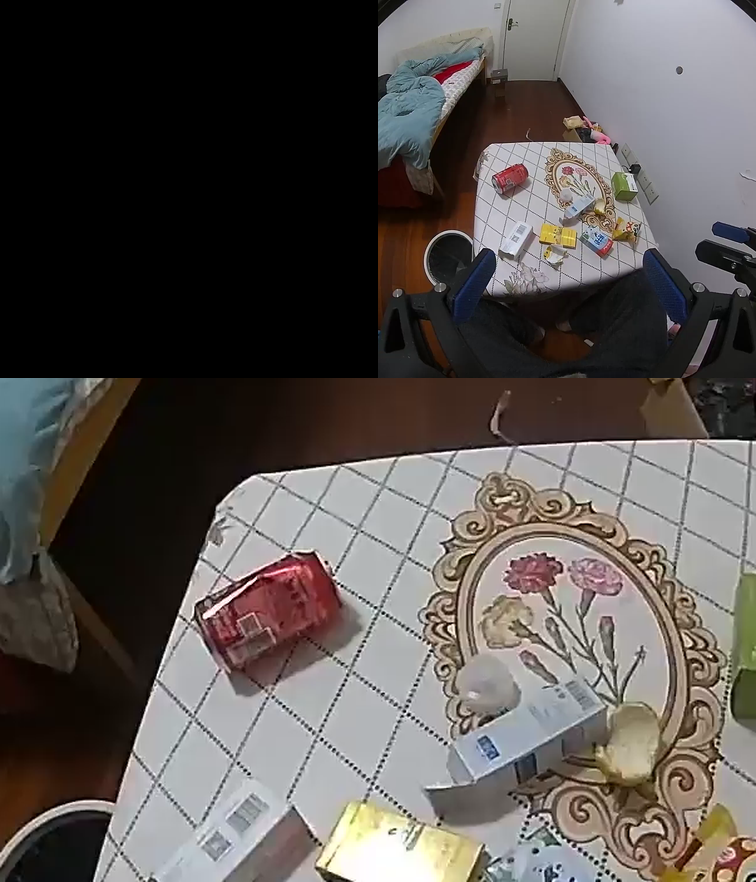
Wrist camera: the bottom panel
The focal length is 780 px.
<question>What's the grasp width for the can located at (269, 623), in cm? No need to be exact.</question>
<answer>6</answer>
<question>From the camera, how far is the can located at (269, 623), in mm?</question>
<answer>606</answer>
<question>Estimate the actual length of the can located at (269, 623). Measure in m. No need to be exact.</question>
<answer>0.11</answer>
